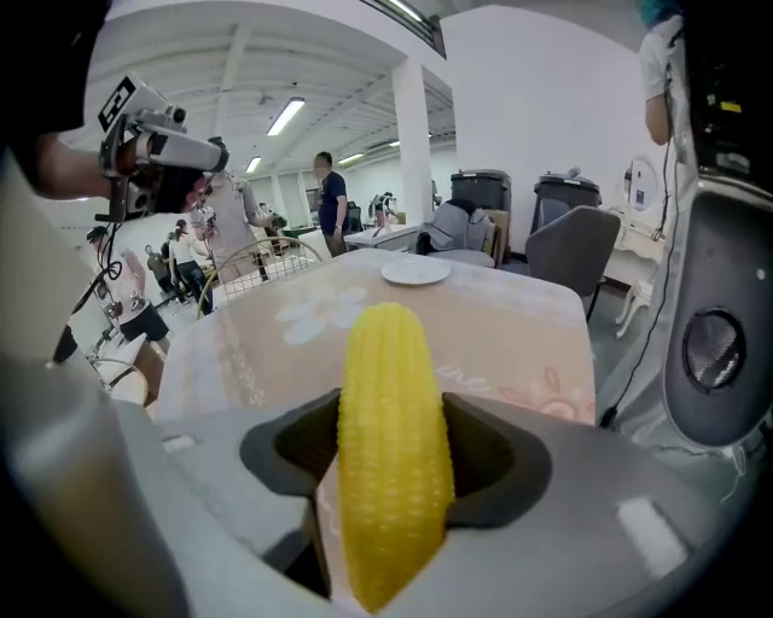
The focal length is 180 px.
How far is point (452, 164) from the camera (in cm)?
415.0
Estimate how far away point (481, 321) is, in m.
0.24
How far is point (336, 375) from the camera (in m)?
0.19
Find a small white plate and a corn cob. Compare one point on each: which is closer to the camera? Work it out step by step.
Small white plate: pixel (406, 270), depth ≈ 40.9 cm
Corn cob: pixel (404, 443), depth ≈ 6.4 cm
Compare the depths: 6.4 < 40.9
Closer to the camera: corn cob
